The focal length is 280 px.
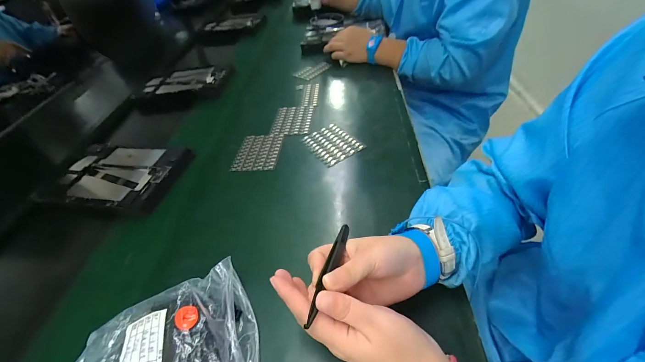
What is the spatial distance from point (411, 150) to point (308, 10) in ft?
2.224

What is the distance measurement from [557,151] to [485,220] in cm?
8.9

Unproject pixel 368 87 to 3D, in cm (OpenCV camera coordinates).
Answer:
(10.4, -21.1, 62.6)

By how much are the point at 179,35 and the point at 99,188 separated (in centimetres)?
129.2

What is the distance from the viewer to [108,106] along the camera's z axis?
1192 millimetres

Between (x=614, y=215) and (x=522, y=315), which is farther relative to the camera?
(x=522, y=315)

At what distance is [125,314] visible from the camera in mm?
302

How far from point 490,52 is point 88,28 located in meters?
1.778

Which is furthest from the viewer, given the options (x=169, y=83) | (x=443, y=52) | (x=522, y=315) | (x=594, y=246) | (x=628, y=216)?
(x=169, y=83)

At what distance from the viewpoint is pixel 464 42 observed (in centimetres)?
51.0

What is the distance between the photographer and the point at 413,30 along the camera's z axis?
24.71 inches

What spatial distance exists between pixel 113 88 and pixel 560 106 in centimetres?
146.7

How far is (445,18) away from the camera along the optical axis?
515mm

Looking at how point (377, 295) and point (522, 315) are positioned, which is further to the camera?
point (522, 315)

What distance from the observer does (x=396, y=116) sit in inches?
20.15

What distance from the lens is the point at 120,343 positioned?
27.3cm

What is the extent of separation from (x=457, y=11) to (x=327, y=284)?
0.524m

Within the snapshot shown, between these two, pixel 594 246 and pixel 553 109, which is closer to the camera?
pixel 594 246

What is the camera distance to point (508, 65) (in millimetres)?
710

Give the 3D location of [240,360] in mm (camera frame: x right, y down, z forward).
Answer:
(-74, 163, 250)

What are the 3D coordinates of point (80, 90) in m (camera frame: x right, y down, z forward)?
(-0.994, -0.374, 1.138)

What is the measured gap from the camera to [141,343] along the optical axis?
0.875 feet

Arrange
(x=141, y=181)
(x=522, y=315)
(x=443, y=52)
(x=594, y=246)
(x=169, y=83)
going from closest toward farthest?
(x=594, y=246)
(x=522, y=315)
(x=141, y=181)
(x=443, y=52)
(x=169, y=83)
